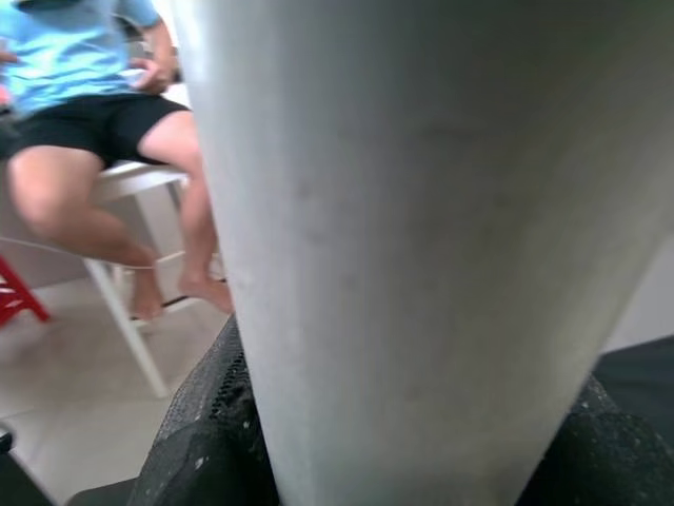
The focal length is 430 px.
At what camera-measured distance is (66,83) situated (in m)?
1.033

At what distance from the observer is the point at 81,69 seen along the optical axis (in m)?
1.033

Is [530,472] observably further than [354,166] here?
Yes

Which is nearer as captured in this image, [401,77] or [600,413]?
[401,77]

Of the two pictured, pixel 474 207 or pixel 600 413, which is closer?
pixel 474 207

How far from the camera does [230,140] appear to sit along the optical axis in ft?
0.156

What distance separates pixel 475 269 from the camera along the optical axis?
46 mm

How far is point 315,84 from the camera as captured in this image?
0.130ft

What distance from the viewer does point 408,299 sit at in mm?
49

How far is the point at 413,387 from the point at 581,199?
3.0 cm

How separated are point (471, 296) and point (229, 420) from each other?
0.126ft

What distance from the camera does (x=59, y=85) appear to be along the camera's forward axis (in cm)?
103.2

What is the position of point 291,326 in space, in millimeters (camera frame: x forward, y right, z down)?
(56, -6, 9)

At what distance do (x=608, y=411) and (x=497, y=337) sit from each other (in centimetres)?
2.8

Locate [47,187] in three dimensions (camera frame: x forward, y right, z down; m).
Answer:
(0.905, -0.607, -0.147)

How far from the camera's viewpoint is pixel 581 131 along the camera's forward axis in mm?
40

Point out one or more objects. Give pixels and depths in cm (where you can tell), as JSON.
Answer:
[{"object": "white chair", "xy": [133, 182]}, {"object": "leg", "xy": [421, 242], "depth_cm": 4.5}]
